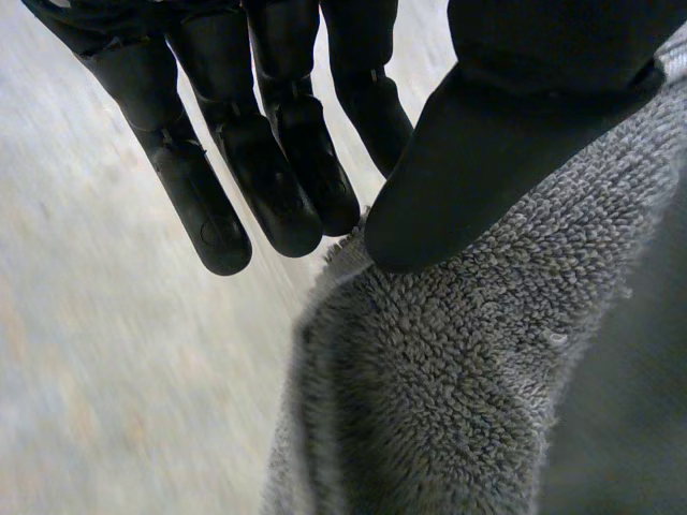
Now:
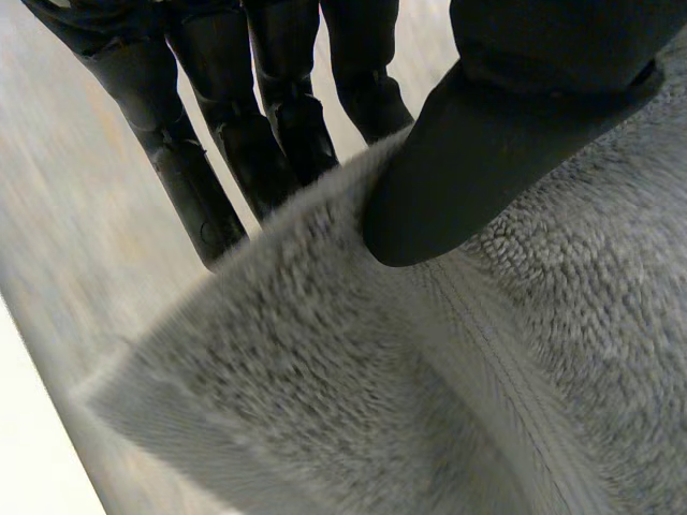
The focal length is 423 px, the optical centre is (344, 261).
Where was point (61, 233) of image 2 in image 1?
out of view
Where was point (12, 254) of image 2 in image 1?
out of view
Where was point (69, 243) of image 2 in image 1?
out of view
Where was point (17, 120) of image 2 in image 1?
out of view
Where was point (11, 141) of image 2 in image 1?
out of view
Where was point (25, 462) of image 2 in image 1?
out of view
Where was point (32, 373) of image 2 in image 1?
out of view
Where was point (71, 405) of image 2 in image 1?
out of view
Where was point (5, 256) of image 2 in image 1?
out of view
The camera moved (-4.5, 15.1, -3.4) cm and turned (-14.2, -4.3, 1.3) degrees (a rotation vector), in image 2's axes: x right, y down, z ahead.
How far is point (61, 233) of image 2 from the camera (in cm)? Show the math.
In image 1: out of view, so can't triangulate
Depth ≈ 59.1 cm
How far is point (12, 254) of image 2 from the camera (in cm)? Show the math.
In image 1: out of view, so can't triangulate
Depth ≈ 58.0 cm
